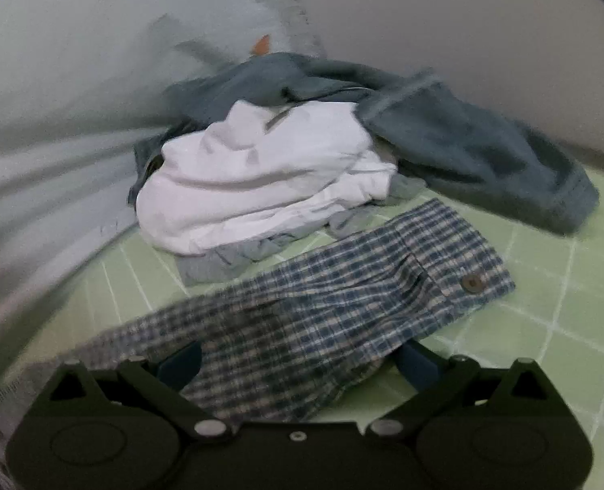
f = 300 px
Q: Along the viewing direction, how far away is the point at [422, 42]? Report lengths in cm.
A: 30.9 cm
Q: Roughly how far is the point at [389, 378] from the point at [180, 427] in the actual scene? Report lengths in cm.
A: 10.5 cm
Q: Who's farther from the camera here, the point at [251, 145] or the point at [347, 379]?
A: the point at [251, 145]
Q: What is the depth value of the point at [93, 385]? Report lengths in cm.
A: 6.0 cm
